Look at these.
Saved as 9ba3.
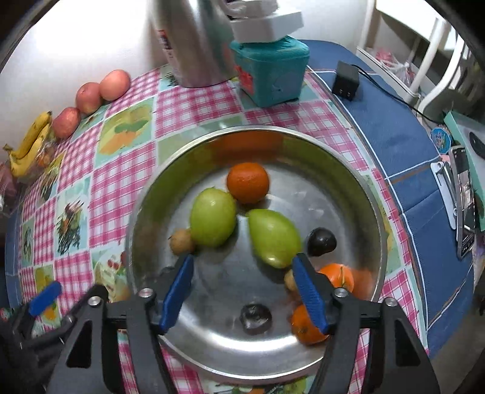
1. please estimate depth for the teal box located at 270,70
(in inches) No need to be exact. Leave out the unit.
6
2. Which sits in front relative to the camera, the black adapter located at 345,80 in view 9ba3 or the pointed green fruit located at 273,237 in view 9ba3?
pointed green fruit
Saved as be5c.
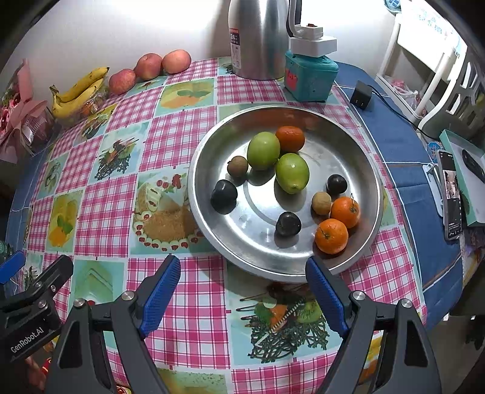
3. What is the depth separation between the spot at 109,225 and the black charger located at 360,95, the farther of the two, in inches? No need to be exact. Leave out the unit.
2
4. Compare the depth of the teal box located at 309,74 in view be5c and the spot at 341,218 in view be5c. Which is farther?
teal box located at 309,74 in view be5c
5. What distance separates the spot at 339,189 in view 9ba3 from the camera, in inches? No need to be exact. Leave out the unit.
6
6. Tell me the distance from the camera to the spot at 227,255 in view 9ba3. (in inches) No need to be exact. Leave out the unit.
7
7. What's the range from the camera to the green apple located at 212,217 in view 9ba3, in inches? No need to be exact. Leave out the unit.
6
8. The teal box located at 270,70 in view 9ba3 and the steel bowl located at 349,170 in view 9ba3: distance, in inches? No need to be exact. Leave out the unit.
5
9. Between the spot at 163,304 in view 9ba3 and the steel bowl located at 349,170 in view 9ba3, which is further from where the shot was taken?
steel bowl located at 349,170 in view 9ba3
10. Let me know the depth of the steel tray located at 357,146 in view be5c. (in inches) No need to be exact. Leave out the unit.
8
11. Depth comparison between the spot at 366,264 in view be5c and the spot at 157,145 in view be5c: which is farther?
spot at 157,145 in view be5c
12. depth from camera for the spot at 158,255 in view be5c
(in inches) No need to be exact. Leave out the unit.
8
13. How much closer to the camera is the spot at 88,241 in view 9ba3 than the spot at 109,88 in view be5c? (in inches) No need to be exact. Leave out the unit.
6
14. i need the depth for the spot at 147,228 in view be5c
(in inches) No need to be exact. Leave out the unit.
8
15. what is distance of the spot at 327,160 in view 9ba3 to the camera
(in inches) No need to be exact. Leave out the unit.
6
